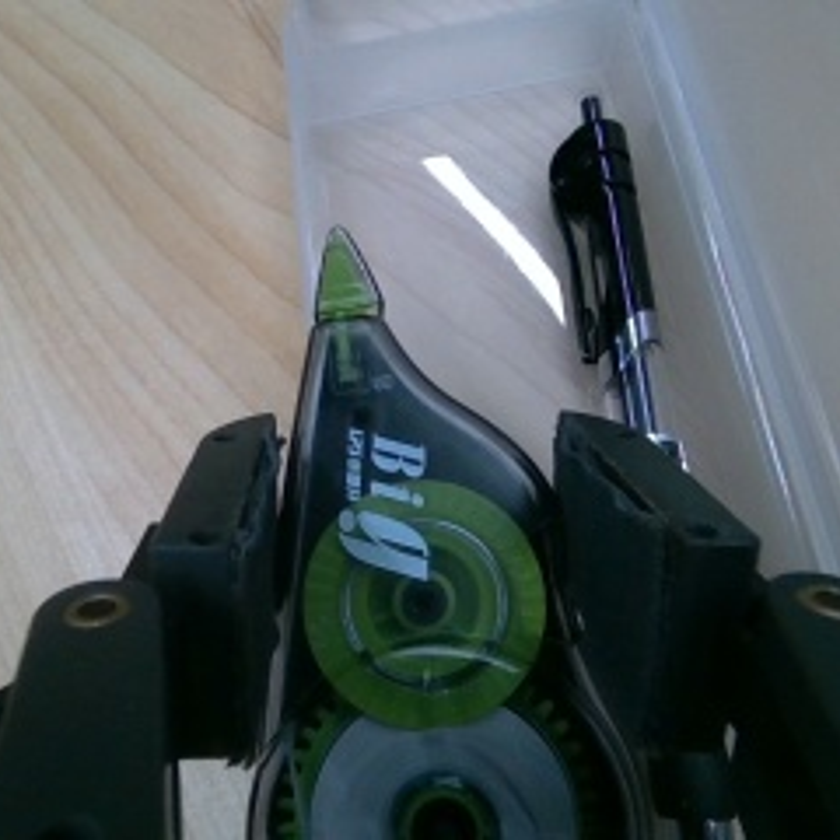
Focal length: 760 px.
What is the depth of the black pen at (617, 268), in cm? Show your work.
Actual size: about 1.5 cm
Endpoints: (567, 277), (646, 264)
Apparent size = sqrt((646 - 567)^2 + (277 - 264)^2) = 80 px
Distance from the camera = focal length * actual size / apparent size = 760 * 1.5 / 80 = 14.2 cm
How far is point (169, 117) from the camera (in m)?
0.182
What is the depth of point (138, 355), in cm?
16.1
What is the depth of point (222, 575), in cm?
7.1
